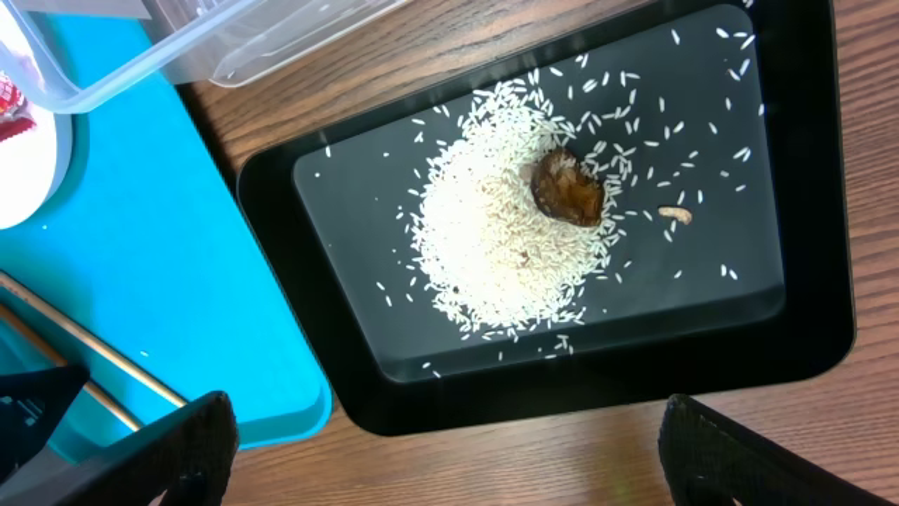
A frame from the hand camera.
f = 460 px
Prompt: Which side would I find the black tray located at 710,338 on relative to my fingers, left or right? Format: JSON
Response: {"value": "right"}

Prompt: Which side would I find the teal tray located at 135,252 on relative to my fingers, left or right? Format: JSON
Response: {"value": "left"}

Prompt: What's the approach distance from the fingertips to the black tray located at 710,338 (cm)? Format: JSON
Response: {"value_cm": 14.3}

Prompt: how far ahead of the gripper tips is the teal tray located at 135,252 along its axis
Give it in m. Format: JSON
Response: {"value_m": 0.217}

